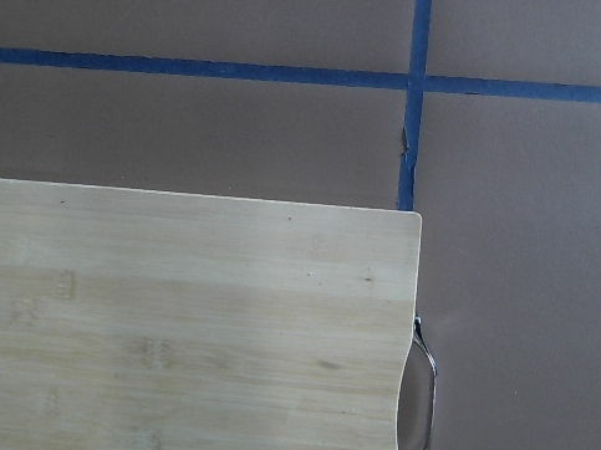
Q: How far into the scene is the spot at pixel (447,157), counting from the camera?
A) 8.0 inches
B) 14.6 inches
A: B) 14.6 inches
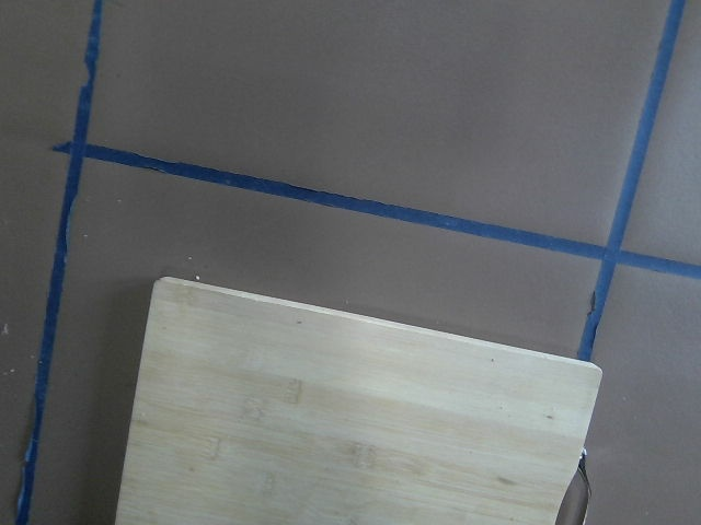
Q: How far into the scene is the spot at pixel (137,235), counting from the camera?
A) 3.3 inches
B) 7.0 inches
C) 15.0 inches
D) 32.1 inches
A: C) 15.0 inches
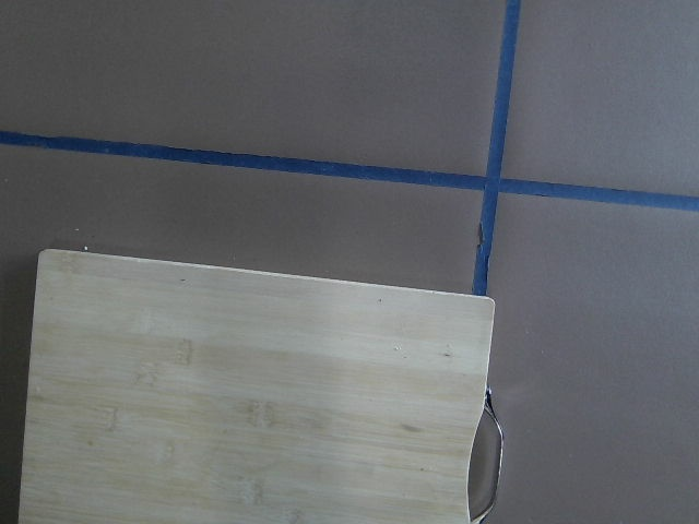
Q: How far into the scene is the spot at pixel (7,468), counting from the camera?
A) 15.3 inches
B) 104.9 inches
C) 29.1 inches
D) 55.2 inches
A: A) 15.3 inches
